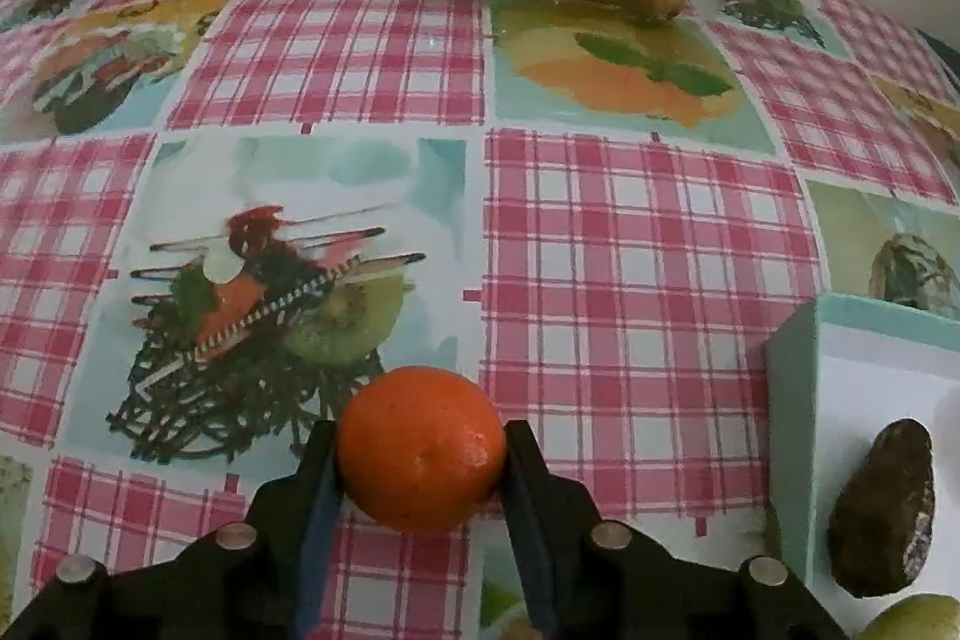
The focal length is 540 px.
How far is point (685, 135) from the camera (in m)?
0.173
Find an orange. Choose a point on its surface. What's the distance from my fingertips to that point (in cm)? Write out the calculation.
Where the fingertips would meet: at (420, 446), depth ~ 12.9 cm
Orange: at (420, 441), depth ~ 9.6 cm
Ahead = object depth - fingertip depth = 9.6 - 12.9 = -3.3 cm
Right of the fingertips ~ 0.0 cm
Down from the fingertips ~ -1.1 cm
Distance = sqrt(ahead**2 + right**2 + down**2) = sqrt((-3.3)**2 + 0.0**2 + (-1.1)**2) = 3.5 cm
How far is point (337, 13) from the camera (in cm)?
22.2
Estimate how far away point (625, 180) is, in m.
0.165
